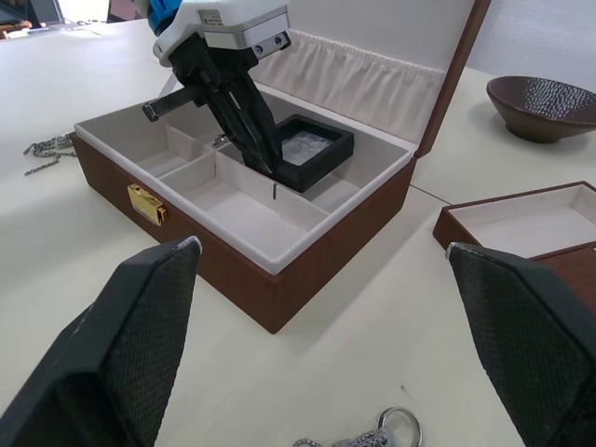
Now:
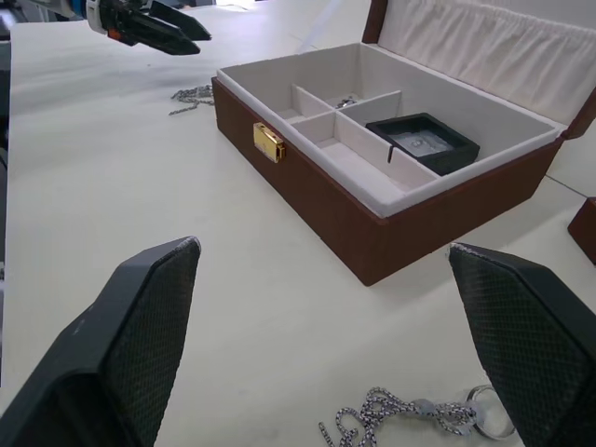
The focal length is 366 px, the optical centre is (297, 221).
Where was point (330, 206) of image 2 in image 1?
[223, 264]
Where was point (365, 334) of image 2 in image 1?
[279, 385]
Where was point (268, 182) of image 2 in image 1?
[155, 239]
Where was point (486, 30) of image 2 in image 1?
[339, 63]
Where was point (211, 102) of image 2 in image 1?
[75, 155]
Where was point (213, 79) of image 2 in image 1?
[72, 135]
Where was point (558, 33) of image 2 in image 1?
[396, 68]
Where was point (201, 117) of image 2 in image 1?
[66, 172]
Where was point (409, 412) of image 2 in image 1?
out of view
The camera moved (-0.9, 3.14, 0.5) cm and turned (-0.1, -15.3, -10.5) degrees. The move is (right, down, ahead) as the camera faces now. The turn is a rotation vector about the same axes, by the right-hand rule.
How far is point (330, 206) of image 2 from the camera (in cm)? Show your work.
In image 1: (223, 264)
Lens distortion: small
Without the rotation = (223, 264) rotated by (0.1, 15.3, 10.5) degrees = (315, 257)
Shift in y = 257 - 206 = 51 px
Pixels from centre = 257 - 221 = 36 px
Depth = (focal length * move down - pixels from centre * move ahead) / shift = (366 * 3.14 - 36 * 0.5) / 51 = (1149.24 - 18) / 51 = 1131.24 / 51 = 22.2 cm
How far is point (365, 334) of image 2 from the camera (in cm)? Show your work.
In image 1: (279, 385)
Lens distortion: small
Without the rotation = (279, 385) rotated by (0.1, 15.3, 10.5) degrees = (347, 389)
Shift in y = 389 - 334 = 55 px
Pixels from centre = 389 - 221 = 168 px
Depth = (focal length * move down - pixels from centre * move ahead) / shift = (366 * 3.14 - 168 * 0.5) / 55 = (1149.24 - 84) / 55 = 1065.24 / 55 = 19.4 cm
